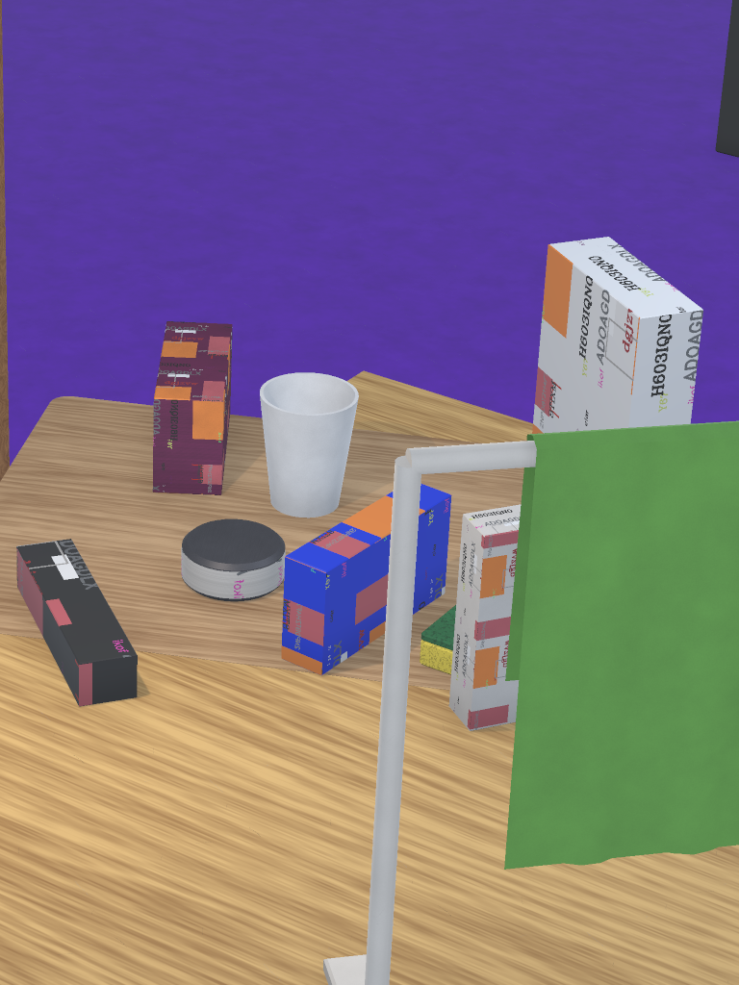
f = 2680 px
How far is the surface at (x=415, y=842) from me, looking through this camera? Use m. 1.90 m
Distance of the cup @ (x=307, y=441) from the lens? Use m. 2.27 m
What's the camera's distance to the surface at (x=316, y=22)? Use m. 6.16 m
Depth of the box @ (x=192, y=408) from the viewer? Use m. 2.31 m
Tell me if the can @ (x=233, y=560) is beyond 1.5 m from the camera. yes
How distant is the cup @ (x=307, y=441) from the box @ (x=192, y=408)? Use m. 0.11 m
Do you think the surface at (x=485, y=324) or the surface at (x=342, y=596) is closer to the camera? the surface at (x=342, y=596)
